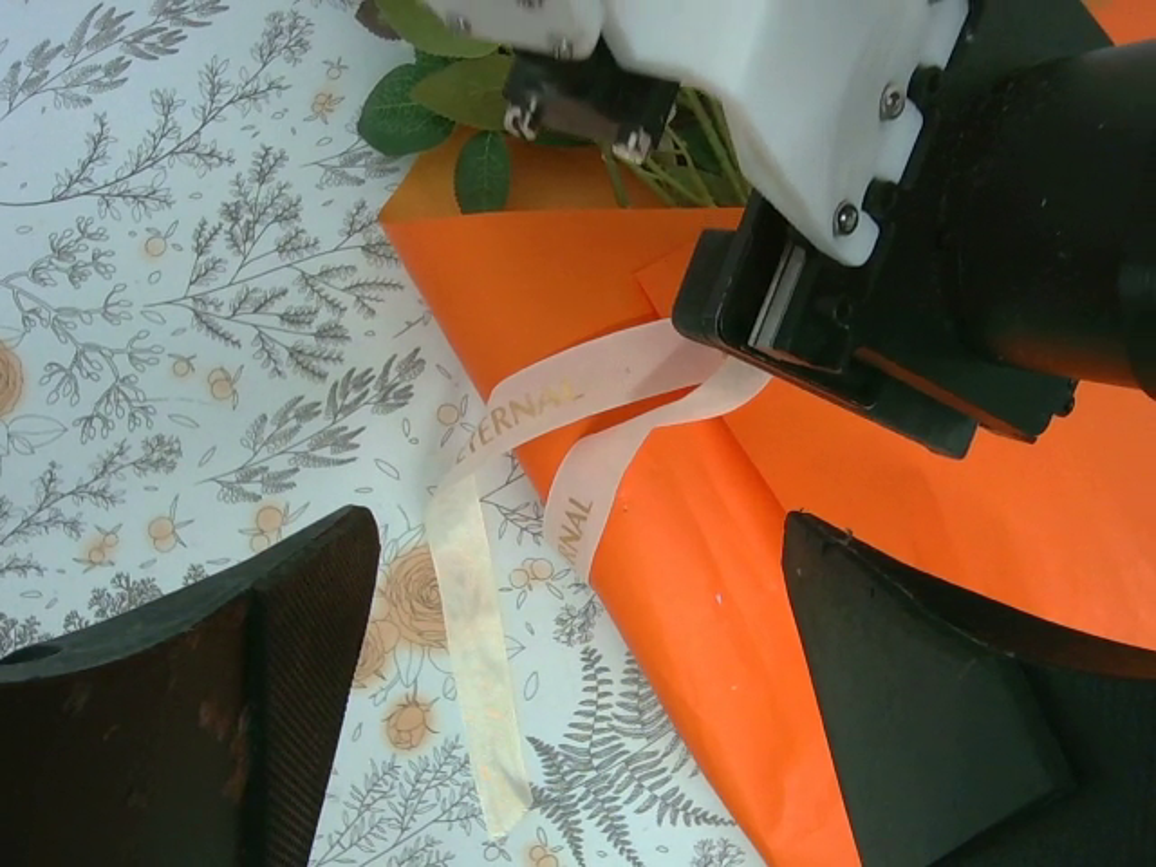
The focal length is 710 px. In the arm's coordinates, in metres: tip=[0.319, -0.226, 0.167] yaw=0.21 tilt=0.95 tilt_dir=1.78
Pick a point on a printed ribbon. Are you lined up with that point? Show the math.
Printed ribbon: at (633, 365)
Spot straight below the gripper: (579, 510)
Error right in the image ≈ 0.019 m
Error up in the image ≈ 0.049 m
Image right, in the arm's axes = (cos(yaw), sin(yaw)) = (cos(0.21), sin(0.21)) = (0.978, 0.208)
Image up, in the arm's axes = (-sin(yaw), cos(yaw)) = (-0.208, 0.978)
Move = error right · image right + error up · image up = 0.019 · (0.978, 0.208) + 0.049 · (-0.208, 0.978) = (0.008, 0.052) m
New position = tip + move = (0.319, -0.226) + (0.008, 0.052) = (0.327, -0.174) m
Distance to move = √(0.008² + 0.052²) = 0.053 m
Lined up (within 0.02 m)? 0.053 ≥ 0.02, so no
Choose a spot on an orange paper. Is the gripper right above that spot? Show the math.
Orange paper: at (1037, 524)
Spot straight below the gripper: (579, 510)
Error right in the image ≈ 0.171 m
Error up in the image ≈ -0.006 m
Image right, in the arm's axes = (cos(yaw), sin(yaw)) = (cos(0.21), sin(0.21)) = (0.978, 0.208)
Image up, in the arm's axes = (-sin(yaw), cos(yaw)) = (-0.208, 0.978)
Move = error right · image right + error up · image up = 0.171 · (0.978, 0.208) + (-0.006) · (-0.208, 0.978) = (0.168, 0.030) m
New position = tip + move = (0.319, -0.226) + (0.168, 0.030) = (0.487, -0.196) m
Distance to move = √(0.168² + 0.030²) = 0.171 m
Lined up (within 0.02 m)? 0.171 ≥ 0.02, so no
